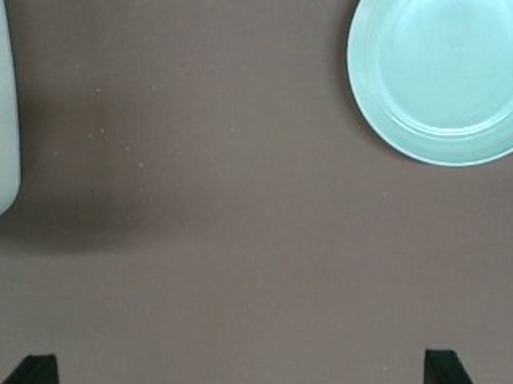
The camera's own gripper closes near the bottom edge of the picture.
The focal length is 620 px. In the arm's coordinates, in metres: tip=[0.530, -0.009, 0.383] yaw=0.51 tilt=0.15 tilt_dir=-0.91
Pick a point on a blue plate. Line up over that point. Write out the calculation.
Blue plate: pixel (464, 30)
Spot straight below the gripper: (262, 100)
Offset right in the picture: about 0.176 m
Offset up in the picture: about 0.059 m
Picture right, in the arm's axes = (cos(yaw), sin(yaw)) = (cos(0.51), sin(0.51)) = (0.873, 0.488)
Picture up, in the arm's axes = (-sin(yaw), cos(yaw)) = (-0.488, 0.873)
Move = offset right * picture right + offset up * picture up = 0.176 * (0.873, 0.488) + 0.059 * (-0.488, 0.873) = (0.125, 0.137) m
Target = tip + move = (0.530, -0.009) + (0.125, 0.137) = (0.655, 0.128) m
Length of the move = sqrt(0.125^2 + 0.137^2) = 0.185 m
Lined up to begin with (within 0.02 m)? 0.185 >= 0.02, so no
